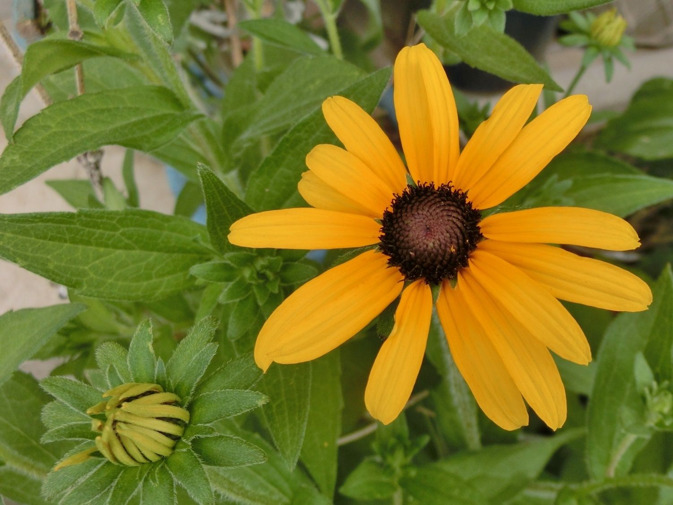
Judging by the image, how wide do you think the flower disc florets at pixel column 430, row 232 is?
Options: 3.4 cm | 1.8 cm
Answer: 1.8 cm
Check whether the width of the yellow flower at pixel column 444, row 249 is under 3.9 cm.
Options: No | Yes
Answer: No
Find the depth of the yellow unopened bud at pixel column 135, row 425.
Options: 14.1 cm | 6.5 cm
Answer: 14.1 cm
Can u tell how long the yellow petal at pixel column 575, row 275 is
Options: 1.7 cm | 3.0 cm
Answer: 3.0 cm
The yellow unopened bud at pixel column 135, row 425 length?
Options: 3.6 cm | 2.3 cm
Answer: 2.3 cm
